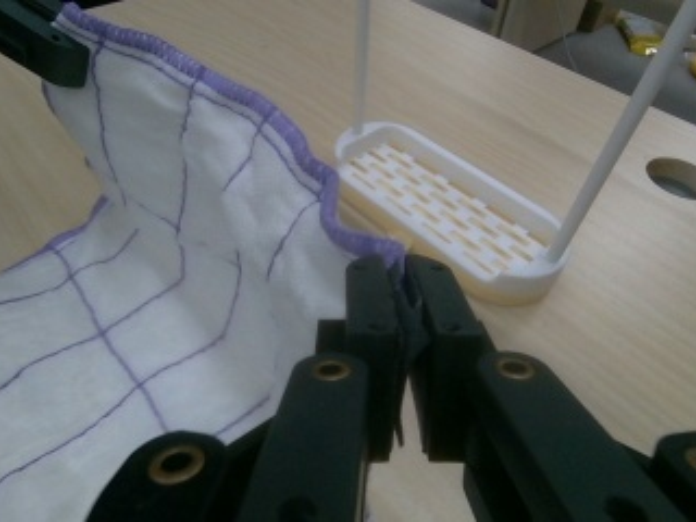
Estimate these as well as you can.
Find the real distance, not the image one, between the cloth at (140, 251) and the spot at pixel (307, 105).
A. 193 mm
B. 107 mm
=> A
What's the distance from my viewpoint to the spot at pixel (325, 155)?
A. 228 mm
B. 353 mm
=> B
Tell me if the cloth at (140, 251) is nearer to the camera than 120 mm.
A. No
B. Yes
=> A
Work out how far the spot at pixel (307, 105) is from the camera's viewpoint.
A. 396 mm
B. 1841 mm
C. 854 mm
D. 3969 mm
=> A
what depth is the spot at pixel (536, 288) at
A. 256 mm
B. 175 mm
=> A
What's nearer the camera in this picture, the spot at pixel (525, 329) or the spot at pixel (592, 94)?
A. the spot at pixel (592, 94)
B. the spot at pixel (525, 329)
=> B
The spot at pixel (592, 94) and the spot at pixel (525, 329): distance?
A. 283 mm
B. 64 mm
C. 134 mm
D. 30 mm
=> A
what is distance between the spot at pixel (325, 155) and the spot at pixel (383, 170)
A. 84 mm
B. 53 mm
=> B
